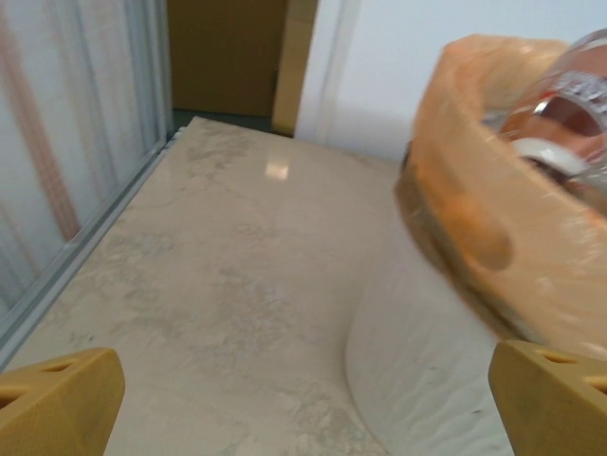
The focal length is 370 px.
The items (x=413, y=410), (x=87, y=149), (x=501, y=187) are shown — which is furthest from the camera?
(x=87, y=149)

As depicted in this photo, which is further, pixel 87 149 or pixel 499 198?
pixel 87 149

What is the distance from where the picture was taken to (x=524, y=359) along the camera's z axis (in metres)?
0.08

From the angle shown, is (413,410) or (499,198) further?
(413,410)

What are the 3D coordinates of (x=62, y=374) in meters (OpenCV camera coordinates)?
(-0.049, 0.031, 0.076)

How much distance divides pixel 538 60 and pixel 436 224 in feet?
0.63

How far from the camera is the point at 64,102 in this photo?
43.0 centimetres

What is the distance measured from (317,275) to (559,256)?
345mm

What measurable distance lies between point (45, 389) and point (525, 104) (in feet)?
0.82

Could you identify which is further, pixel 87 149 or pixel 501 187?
pixel 87 149

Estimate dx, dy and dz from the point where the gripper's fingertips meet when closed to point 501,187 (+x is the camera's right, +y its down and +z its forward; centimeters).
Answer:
(8.5, -5.0, 6.2)

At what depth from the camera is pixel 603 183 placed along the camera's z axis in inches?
8.78

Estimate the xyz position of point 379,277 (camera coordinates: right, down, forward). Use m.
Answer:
(0.064, 0.042, 0.296)

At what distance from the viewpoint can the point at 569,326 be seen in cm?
14.9

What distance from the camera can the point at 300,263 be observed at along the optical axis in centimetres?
48.4

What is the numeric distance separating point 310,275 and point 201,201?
0.20 meters

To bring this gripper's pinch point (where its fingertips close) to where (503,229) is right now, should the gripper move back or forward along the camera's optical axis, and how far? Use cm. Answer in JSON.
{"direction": "forward", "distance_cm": 6.7}

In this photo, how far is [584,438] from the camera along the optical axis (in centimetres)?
6.4

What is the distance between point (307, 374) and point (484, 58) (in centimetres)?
32.3

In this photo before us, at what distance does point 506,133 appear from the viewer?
21.4 centimetres

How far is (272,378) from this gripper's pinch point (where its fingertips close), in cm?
30.2

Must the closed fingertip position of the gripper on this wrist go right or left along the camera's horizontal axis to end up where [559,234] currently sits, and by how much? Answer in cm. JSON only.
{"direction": "right", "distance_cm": 9.8}

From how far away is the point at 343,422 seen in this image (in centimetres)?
35.1

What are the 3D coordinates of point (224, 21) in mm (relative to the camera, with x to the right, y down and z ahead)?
(-377, -1021, 1837)

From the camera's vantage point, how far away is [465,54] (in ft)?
0.79

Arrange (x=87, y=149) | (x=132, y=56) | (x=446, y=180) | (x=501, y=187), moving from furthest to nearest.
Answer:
(x=132, y=56) > (x=87, y=149) > (x=446, y=180) > (x=501, y=187)

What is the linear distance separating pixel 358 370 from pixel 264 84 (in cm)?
194.1
